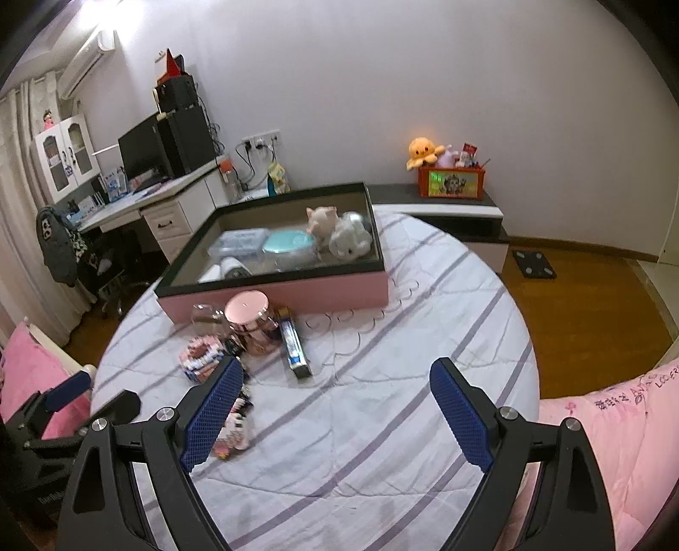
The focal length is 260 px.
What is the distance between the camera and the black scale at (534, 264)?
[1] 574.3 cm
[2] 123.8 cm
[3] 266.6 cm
2
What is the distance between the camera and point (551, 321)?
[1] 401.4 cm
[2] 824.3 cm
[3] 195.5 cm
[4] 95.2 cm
4
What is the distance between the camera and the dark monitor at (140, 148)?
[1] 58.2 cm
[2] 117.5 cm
2
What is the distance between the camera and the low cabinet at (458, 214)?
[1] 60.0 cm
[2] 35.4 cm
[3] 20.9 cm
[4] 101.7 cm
4
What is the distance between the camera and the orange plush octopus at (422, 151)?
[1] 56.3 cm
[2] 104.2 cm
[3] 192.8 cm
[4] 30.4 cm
2
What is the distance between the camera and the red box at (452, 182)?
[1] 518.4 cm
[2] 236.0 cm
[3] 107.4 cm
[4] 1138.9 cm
3
